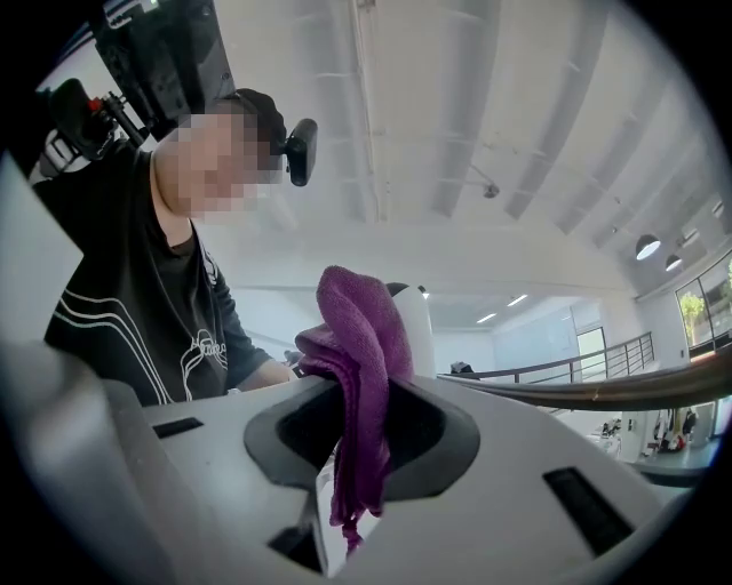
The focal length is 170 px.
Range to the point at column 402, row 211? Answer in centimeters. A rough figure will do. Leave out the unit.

304

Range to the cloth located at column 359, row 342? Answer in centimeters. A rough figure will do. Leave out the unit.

9

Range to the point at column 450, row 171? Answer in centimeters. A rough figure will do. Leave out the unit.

228

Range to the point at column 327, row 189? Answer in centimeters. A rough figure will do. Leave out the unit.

259

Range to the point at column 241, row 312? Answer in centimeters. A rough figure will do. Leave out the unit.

350

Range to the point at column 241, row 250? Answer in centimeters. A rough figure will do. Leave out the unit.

335

